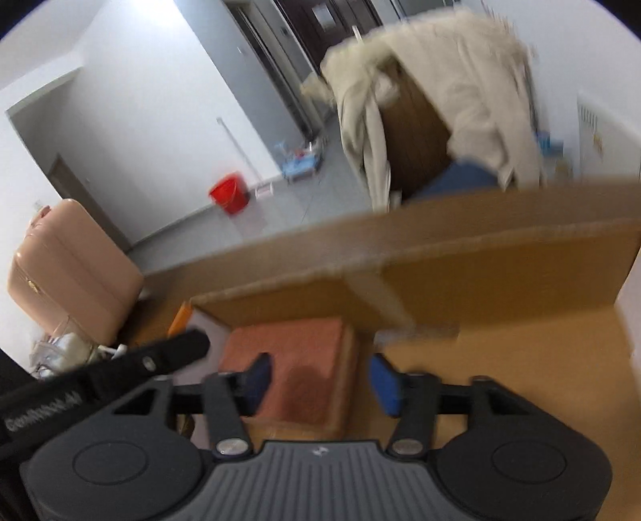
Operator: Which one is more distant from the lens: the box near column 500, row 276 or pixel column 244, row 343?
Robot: I think pixel column 244, row 343.
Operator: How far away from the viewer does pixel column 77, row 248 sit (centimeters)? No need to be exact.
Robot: 33 centimeters.
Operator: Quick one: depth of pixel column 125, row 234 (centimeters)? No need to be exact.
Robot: Somewhere near 355 centimeters.
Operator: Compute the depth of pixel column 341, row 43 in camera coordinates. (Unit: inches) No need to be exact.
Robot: The camera is 119 inches from pixel column 341, row 43.
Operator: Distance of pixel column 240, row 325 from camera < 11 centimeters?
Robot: no
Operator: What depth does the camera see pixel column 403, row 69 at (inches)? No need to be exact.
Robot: I'd say 22 inches.
